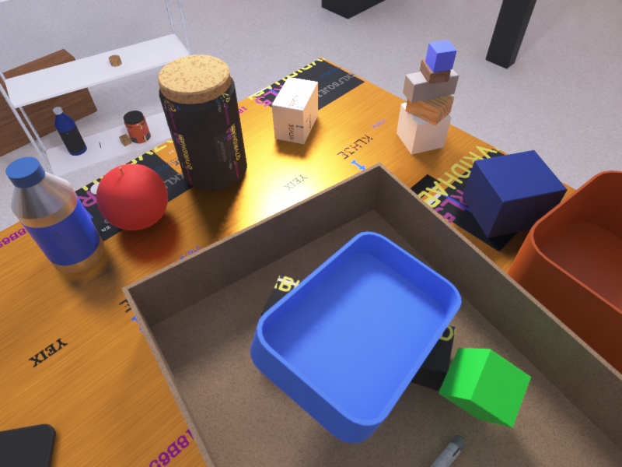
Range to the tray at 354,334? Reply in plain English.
The camera sees the tray at 354,334 at a depth of 39.1 centimeters.
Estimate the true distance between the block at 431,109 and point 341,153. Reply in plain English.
The straight-line distance between the block at 431,109 and point 341,153 is 13.2 centimeters.
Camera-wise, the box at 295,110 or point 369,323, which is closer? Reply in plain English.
In the comparison between the box at 295,110 and point 369,323, the closer to the camera is point 369,323.
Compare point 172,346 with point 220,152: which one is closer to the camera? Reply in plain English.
Between point 172,346 and point 220,152, the one that comes first in depth is point 172,346.
